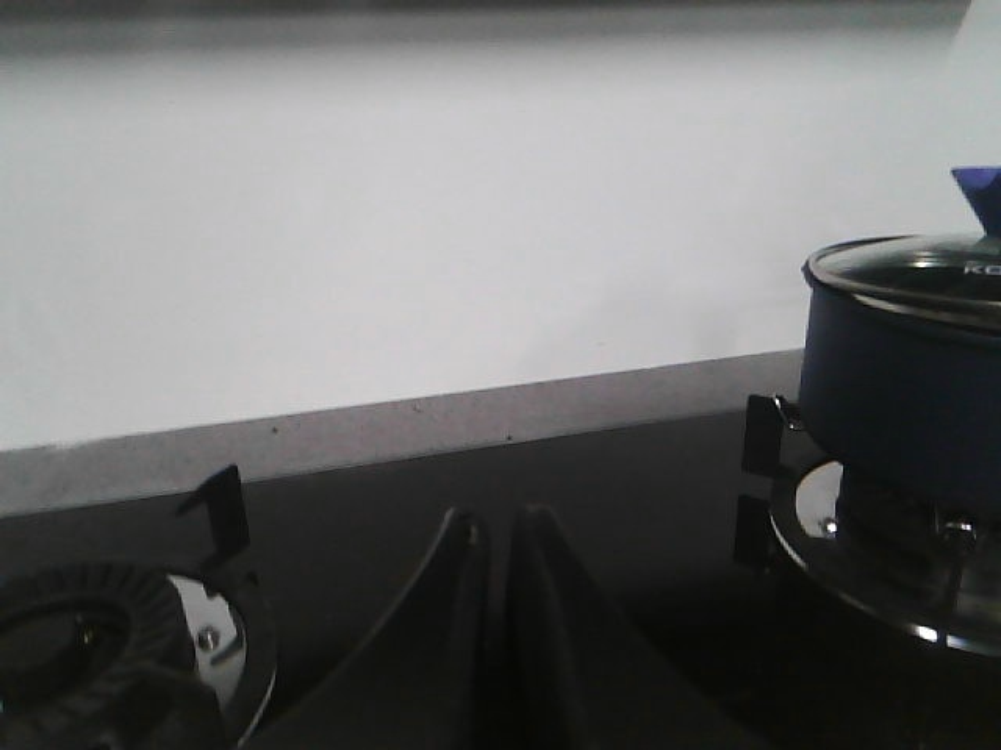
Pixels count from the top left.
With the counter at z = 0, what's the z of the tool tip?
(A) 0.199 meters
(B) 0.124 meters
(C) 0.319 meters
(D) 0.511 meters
A
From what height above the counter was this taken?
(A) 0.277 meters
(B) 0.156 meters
A
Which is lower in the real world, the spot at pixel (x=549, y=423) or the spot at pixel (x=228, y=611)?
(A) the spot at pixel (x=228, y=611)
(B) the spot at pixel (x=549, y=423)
B
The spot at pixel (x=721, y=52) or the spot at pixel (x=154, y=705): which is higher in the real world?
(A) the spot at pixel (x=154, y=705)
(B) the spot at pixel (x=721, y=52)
B
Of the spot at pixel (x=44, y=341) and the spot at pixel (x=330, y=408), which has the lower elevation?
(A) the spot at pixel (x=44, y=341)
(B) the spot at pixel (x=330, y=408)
B
